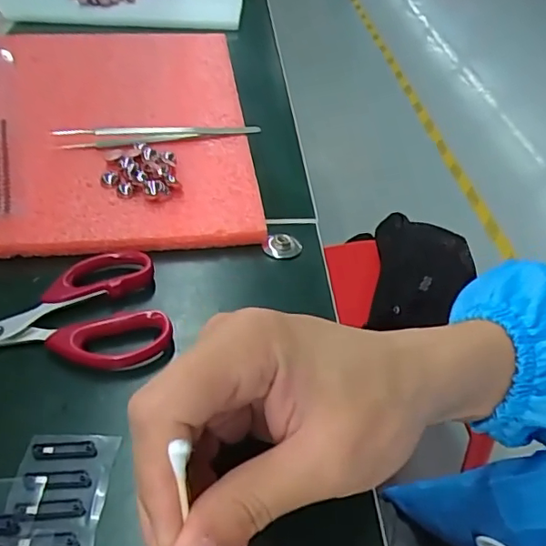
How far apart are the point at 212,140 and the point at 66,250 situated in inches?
5.78

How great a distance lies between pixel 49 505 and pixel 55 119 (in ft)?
1.113

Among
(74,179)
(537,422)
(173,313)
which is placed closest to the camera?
(537,422)

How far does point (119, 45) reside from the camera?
0.566m

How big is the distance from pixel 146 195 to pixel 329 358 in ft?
0.697

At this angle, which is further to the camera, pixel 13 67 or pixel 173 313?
pixel 13 67

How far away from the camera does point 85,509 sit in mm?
224

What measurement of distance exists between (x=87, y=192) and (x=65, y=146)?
67 millimetres

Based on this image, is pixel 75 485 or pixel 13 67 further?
pixel 13 67

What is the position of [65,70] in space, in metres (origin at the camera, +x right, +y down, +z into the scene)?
(-0.192, -0.188, 0.516)

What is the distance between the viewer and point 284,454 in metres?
0.184

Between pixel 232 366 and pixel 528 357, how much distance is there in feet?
0.461

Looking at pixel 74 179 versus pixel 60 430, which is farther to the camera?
pixel 74 179

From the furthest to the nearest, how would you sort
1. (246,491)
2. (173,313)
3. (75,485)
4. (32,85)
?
(32,85) > (173,313) > (75,485) > (246,491)

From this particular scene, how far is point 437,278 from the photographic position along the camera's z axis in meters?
0.695

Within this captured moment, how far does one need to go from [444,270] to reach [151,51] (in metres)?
0.435

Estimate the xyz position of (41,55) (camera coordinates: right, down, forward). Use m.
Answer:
(-0.222, -0.208, 0.532)

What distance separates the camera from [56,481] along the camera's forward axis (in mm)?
232

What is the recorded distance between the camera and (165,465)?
0.166m

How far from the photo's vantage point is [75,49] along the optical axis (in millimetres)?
545

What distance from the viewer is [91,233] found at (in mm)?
336

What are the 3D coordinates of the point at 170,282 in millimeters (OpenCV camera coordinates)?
(-61, 6, 330)

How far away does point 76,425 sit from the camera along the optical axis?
251 mm
